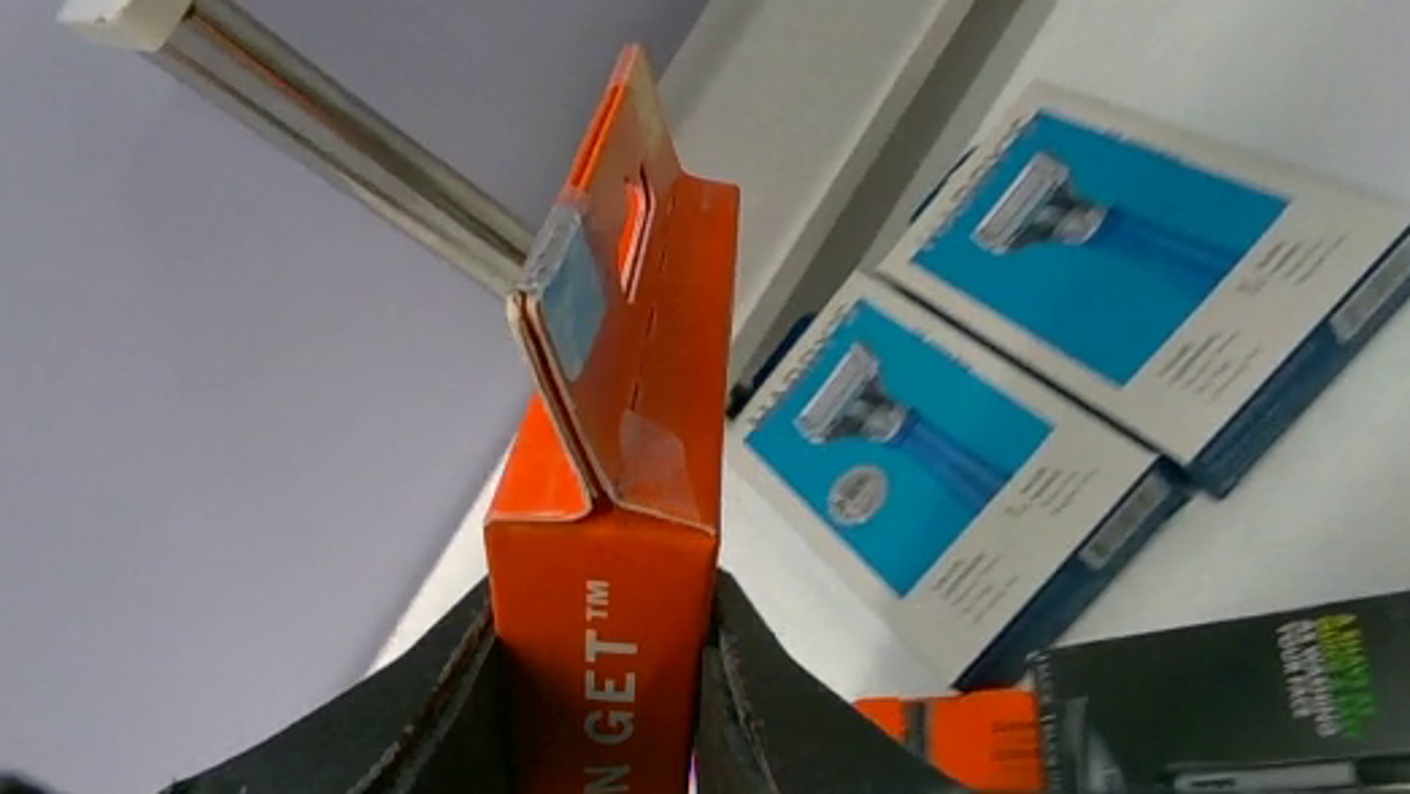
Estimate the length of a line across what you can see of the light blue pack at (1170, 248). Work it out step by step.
True size ≈ 11.4 cm
Endpoints: (1073, 394), (1236, 149)
Apparent size = √((1236 - 1073)² + (394 - 149)²) = 294 px
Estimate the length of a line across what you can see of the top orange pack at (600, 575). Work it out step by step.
True size ≈ 2.3 cm
Endpoints: (490, 569), (711, 582)
Apparent size = √((711 - 490)² + (582 - 569)²) = 221 px
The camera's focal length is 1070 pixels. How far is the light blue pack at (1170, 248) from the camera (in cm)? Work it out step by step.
Distance = focal length · true size / apparent size = 1070 · 11.4 / 294 = 41.5 cm
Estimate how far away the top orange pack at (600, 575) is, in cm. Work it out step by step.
Distance = focal length · true size / apparent size = 1070 · 2.3 / 221 = 11.1 cm
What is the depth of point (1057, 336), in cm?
42.4
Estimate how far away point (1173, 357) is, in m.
0.39
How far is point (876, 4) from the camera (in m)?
0.55
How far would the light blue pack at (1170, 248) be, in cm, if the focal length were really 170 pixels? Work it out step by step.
Distance = focal length · true size / apparent size = 170 · 11.4 / 294 = 6.6 cm
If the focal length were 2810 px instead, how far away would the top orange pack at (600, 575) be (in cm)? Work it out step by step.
Distance = focal length · true size / apparent size = 2810 · 2.3 / 221 = 29.2 cm
